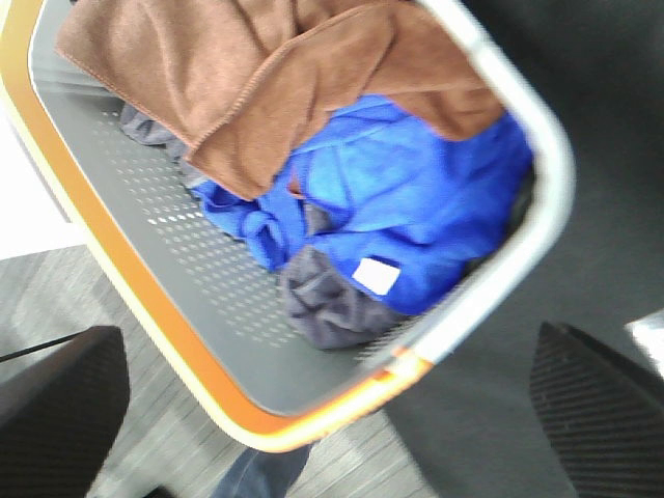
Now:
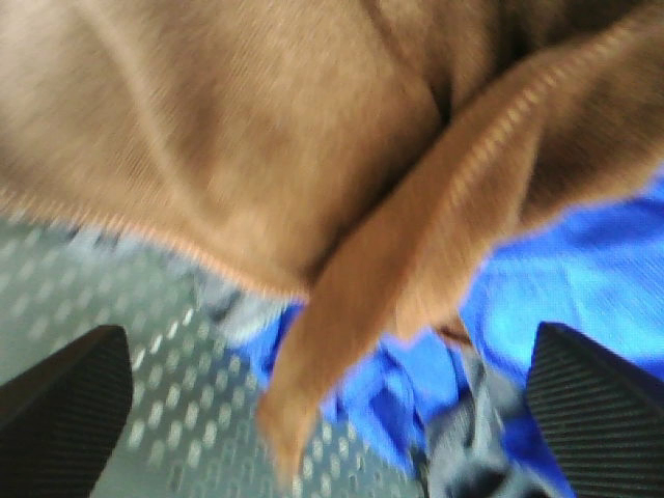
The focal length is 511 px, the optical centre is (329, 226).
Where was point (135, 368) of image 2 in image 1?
[143, 183]
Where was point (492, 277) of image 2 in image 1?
[309, 155]
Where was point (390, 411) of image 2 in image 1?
[269, 244]
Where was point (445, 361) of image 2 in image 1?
[296, 212]
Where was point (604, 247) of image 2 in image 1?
[349, 136]
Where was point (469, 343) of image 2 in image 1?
[303, 196]
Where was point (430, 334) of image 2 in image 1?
[290, 197]
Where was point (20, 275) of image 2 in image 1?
[102, 134]
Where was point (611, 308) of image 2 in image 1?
[351, 164]
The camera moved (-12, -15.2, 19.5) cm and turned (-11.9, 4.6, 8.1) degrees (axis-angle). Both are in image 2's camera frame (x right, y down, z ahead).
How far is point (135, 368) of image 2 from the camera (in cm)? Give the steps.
Match in image 1: (143, 183)
Lens distortion: small
Corrected for the turn = (143, 183) rotated by (11.9, -4.6, -8.1) degrees = (75, 102)
Parallax in y = 102 - 368 = -266 px
Pixels from centre = 102 - 226 = -124 px
Depth = (focal length * move down - pixels from centre * move ahead) / parallax = (511 * (-15.2) - (-124) * 19.5) / (-266) = (-7767.2 - (-2418)) / (-266) = -5349.2 / (-266) = 20.1 cm
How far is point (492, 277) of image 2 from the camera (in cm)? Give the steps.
Match in image 1: (309, 155)
Lens distortion: small
Corrected for the turn = (309, 155) rotated by (11.9, -4.6, -8.1) degrees = (247, 48)
Parallax in x = 247 - 492 = -245 px
Pixels from centre = 247 - 329 = -82 px
Depth = (focal length * move right - pixels from centre * move ahead) / parallax = (511 * (-12) - (-82) * 19.5) / (-245) = (-6132 - (-1599)) / (-245) = -4533 / (-245) = 18.5 cm
